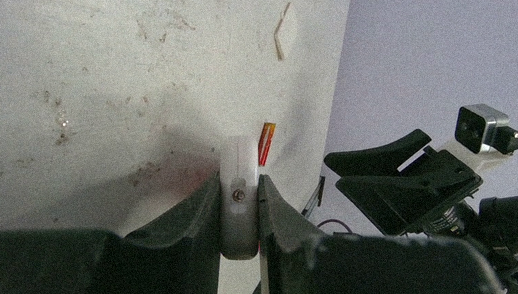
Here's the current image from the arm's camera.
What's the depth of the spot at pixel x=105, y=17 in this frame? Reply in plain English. That's 10.5 centimeters.
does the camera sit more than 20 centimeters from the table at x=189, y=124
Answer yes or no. no
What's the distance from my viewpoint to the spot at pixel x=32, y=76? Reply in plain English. Roughly 8.6 centimeters from the viewpoint.
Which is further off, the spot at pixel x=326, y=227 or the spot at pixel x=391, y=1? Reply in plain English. I think the spot at pixel x=326, y=227.
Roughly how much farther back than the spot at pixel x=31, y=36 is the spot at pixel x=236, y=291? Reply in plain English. by 23.4 centimeters
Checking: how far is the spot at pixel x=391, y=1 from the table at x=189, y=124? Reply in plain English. It comes to 71.0 centimeters.
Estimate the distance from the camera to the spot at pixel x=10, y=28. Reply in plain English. The camera is 7.8 centimeters from the spot at pixel x=10, y=28.
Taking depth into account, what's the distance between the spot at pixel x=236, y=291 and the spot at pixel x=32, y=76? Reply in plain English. ~29.4 centimeters
